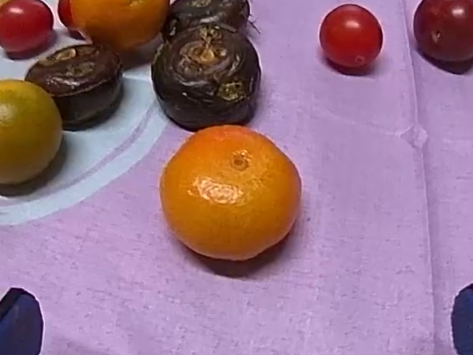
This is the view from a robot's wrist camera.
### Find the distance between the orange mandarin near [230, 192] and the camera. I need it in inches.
5.5 in

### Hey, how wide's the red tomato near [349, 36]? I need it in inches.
1.2 in

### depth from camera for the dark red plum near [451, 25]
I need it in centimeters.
22.1 cm

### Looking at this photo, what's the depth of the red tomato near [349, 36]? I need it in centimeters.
21.7 cm

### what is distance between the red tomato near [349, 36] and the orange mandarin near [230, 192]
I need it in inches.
4.5 in

